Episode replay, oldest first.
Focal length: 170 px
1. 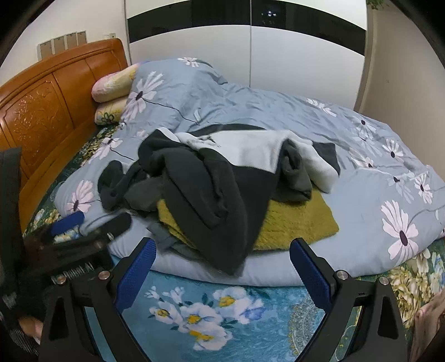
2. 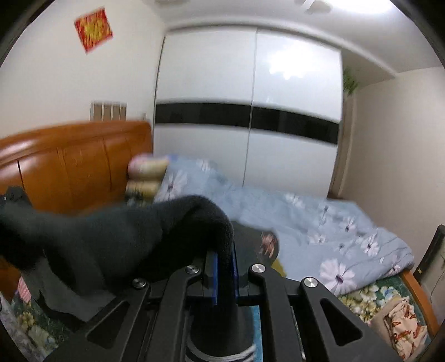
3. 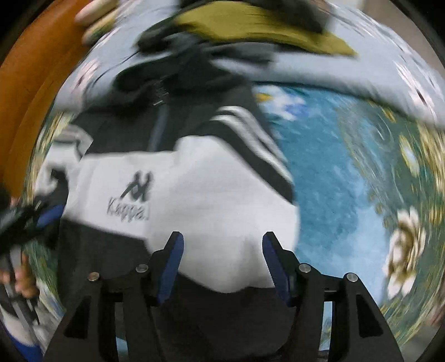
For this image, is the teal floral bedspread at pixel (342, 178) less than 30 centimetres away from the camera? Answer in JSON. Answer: {"result": true}
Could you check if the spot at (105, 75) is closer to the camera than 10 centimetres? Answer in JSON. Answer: {"result": false}
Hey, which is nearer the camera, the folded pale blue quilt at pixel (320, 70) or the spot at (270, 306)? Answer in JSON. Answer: {"result": "spot at (270, 306)"}
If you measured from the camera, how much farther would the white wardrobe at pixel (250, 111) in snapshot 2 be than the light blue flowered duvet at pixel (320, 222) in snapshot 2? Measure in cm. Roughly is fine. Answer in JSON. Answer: {"result_cm": 57}
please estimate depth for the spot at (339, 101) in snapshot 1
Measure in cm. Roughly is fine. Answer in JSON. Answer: {"result_cm": 110}
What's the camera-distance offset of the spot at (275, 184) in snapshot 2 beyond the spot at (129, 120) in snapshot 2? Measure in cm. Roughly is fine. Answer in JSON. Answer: {"result_cm": 60}
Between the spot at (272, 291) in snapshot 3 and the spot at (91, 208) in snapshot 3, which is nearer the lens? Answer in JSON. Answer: {"result": "spot at (272, 291) in snapshot 3"}
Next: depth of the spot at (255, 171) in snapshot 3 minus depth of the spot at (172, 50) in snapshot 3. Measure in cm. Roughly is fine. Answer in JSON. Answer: {"result_cm": -7}
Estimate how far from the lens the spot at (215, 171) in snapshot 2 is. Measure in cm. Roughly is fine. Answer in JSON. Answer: {"result_cm": 129}
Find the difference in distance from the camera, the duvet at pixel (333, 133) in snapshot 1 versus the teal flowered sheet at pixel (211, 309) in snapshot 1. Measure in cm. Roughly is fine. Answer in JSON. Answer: {"result_cm": 34}
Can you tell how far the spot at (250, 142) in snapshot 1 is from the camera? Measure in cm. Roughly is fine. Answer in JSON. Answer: {"result_cm": 34}
